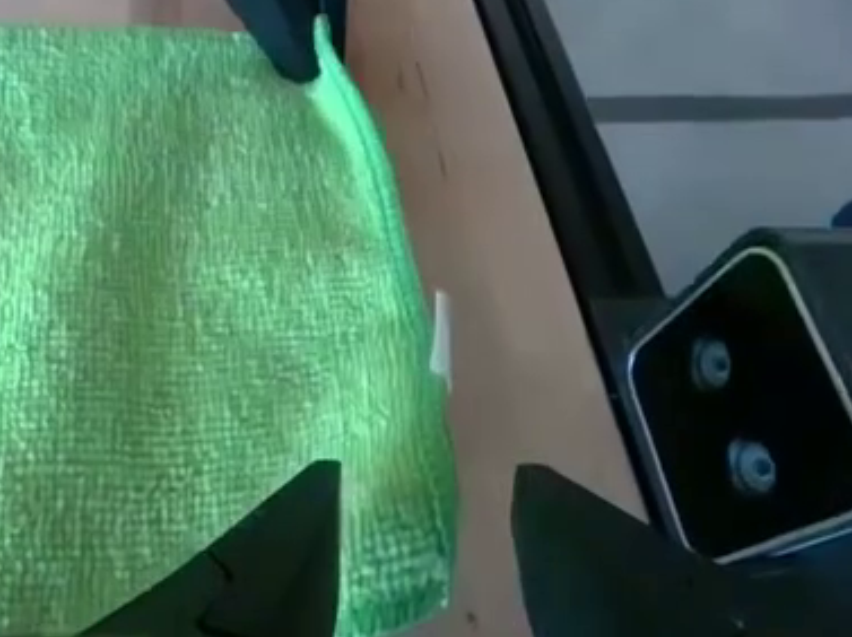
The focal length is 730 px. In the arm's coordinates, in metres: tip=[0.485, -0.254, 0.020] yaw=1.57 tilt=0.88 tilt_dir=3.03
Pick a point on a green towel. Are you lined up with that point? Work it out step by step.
Green towel: at (35, 301)
Going straight down, the gripper lands at: (420, 536)
Gap right in the picture ≈ -0.073 m
Gap up in the picture ≈ 0.043 m
Picture right, in the arm's axes = (cos(yaw), sin(yaw)) = (cos(1.57), sin(1.57)) = (0.001, 1.000)
Picture up, in the arm's axes = (-sin(yaw), cos(yaw)) = (-1.000, 0.001)
Move = gap right × picture right + gap up × picture up = -0.073 × (0.001, 1.000) + 0.043 × (-1.000, 0.001) = (-0.043, -0.073) m
New position = tip + move = (0.485, -0.254) + (-0.043, -0.073) = (0.442, -0.327) m
Distance to move = √((-0.043)² + (-0.073)²) = 0.085 m
Lined up (within 0.02 m)? 0.085 ≥ 0.02, so no
